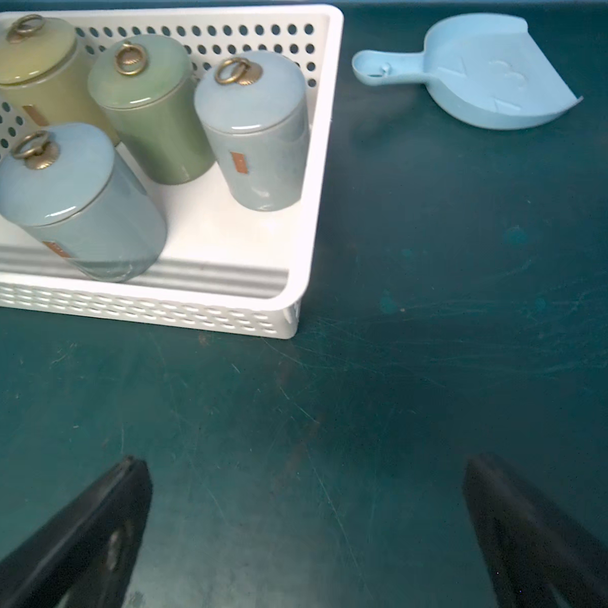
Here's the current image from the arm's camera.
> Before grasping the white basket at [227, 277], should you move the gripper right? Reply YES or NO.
NO
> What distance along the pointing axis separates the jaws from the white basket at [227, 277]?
7.7 inches
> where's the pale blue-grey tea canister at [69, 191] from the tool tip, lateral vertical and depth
left 6.0 inches, up 1.7 inches, forward 6.2 inches
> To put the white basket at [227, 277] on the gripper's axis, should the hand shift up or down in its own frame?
down
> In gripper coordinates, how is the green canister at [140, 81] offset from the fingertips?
left 5.0 inches, up 4.1 inches, forward 9.0 inches
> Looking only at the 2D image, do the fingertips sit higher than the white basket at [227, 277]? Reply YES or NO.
NO
